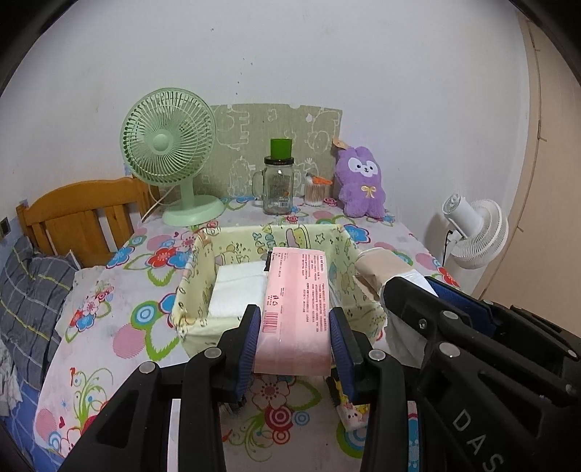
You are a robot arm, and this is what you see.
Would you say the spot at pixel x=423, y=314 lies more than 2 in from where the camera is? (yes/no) yes
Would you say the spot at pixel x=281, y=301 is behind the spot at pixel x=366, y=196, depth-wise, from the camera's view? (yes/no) no
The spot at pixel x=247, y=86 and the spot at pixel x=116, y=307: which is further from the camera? The spot at pixel x=247, y=86 is farther.
